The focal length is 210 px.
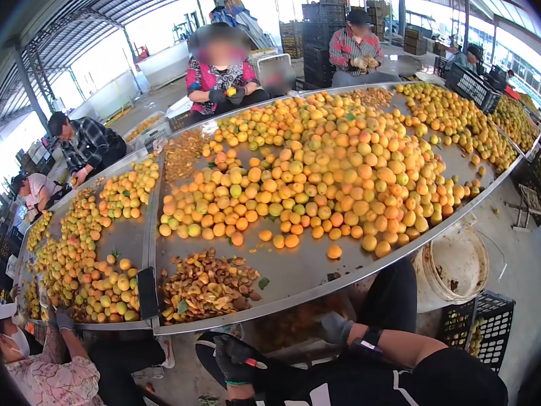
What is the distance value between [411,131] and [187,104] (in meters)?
1.64

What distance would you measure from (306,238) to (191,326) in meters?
0.42

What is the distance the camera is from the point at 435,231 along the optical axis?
48.5cm

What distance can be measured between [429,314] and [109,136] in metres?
2.33

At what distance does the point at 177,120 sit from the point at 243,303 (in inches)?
66.50

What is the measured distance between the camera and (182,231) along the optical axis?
0.66m

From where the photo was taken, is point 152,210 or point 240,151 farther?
point 240,151

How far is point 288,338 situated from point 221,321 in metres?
0.27

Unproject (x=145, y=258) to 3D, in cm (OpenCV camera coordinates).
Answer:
(-41.6, 18.5, 58.6)

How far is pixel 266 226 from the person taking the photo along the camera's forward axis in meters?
0.67

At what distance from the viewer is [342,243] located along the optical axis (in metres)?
0.59

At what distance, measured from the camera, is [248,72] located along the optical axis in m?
1.12

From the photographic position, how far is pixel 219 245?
2.183 ft

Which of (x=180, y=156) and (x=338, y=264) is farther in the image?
(x=180, y=156)

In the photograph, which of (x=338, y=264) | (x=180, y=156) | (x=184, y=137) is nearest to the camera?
(x=338, y=264)

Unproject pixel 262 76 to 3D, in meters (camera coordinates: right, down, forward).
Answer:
(-0.076, -1.164, 1.660)

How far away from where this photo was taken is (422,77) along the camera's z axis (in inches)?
67.92

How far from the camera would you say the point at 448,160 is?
31.74 inches

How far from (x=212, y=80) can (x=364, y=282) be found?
139.5cm

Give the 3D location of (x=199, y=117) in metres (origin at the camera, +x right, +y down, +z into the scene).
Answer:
(-0.462, -0.548, 1.209)

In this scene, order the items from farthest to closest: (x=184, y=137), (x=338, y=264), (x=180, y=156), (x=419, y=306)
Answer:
1. (x=184, y=137)
2. (x=180, y=156)
3. (x=419, y=306)
4. (x=338, y=264)

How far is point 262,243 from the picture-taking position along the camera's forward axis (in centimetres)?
62.2

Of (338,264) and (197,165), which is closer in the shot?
(338,264)
